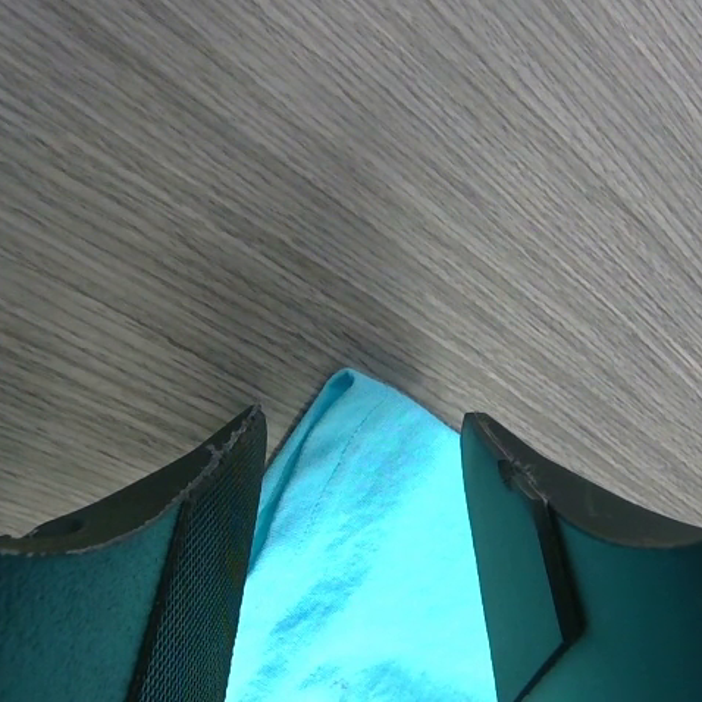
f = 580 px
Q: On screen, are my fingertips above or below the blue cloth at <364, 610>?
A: Above.
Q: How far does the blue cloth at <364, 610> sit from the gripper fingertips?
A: Around 7.1 centimeters.
